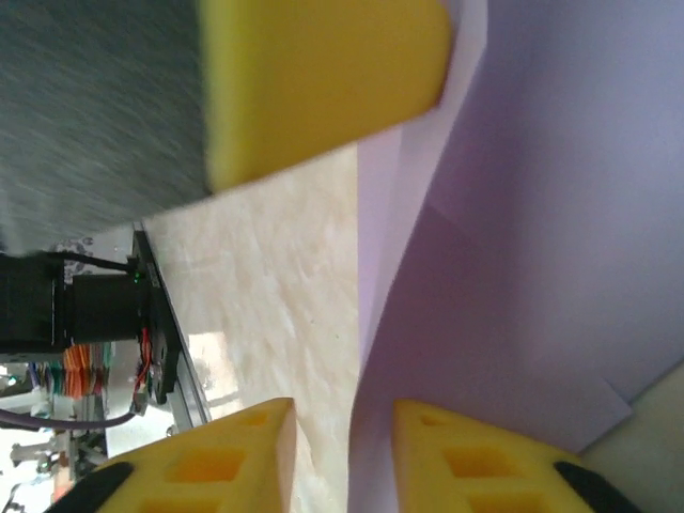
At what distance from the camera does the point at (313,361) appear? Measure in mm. 150 millimeters
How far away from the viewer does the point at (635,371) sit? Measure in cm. 6.6 centimeters
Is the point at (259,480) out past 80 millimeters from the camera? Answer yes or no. No
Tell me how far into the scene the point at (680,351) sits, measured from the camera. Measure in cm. 6.1 centimeters
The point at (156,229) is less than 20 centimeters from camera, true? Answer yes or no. No
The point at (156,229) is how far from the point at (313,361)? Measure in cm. 30.4 centimeters
